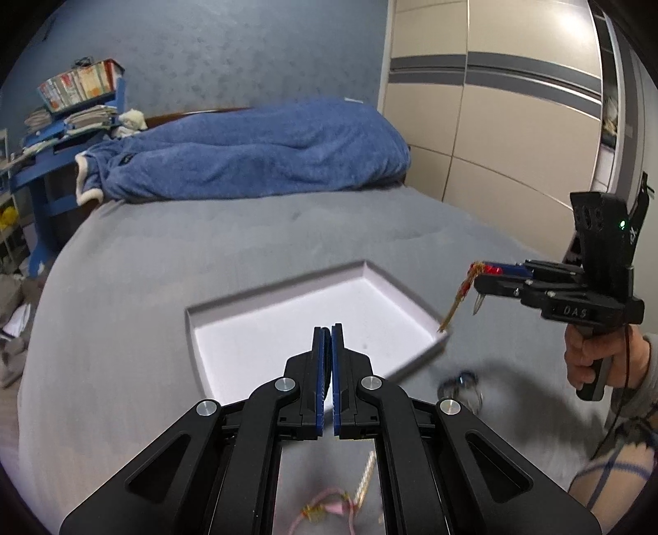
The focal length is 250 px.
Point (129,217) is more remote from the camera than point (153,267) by 0.171 m.
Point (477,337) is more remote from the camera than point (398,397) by 0.259 m.
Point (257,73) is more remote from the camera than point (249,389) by 1.002 m.
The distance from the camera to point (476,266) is 0.202 m.
